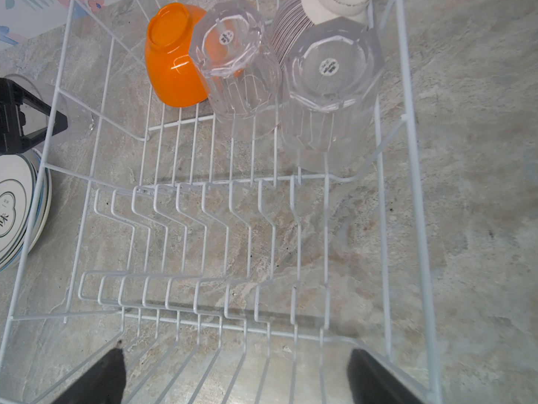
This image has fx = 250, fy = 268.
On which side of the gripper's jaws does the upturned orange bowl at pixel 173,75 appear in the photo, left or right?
left
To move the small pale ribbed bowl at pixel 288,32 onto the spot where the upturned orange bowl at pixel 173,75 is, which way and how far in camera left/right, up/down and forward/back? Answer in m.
left 0.124 m / down 0.011 m / forward 0.051 m
